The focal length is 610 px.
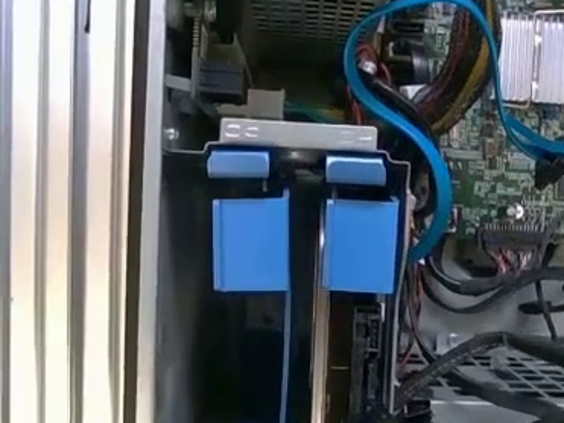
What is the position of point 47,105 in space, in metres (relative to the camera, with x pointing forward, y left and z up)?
(0.324, 0.119, 0.054)

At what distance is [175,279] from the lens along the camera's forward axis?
0.181 meters

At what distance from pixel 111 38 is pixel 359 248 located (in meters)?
0.215

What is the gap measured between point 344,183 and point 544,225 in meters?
0.185

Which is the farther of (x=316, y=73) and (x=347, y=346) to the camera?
(x=316, y=73)

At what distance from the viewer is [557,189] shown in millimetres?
307

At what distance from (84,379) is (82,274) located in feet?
0.179

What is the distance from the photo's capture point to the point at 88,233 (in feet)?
1.053

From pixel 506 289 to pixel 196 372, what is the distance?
0.168 meters

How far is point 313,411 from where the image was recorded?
6.98 inches

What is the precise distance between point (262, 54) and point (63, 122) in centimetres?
11.3

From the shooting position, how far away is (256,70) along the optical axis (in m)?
0.303

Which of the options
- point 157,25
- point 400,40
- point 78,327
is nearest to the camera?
point 157,25

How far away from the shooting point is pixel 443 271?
0.311m

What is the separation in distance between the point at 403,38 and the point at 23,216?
0.212 meters

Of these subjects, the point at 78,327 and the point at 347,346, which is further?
the point at 78,327

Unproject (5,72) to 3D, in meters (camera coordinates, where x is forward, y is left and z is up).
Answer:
(0.325, 0.140, 0.070)

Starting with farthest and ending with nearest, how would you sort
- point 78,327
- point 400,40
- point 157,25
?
point 78,327
point 400,40
point 157,25

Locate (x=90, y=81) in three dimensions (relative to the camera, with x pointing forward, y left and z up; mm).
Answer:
(325, 98, 66)

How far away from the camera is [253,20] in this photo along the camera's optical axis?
0.239m

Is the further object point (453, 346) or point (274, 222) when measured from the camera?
point (453, 346)

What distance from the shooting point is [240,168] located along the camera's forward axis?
0.167m

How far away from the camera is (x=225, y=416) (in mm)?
256
